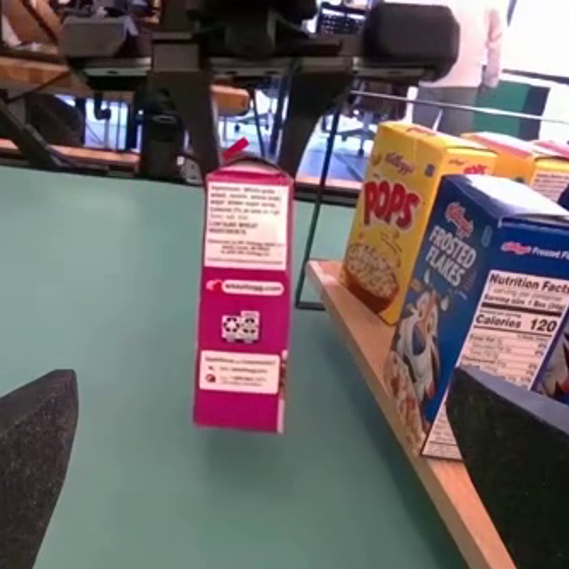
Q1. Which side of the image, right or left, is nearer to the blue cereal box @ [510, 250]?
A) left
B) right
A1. B

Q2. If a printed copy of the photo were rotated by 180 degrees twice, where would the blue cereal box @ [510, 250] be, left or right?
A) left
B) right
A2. B

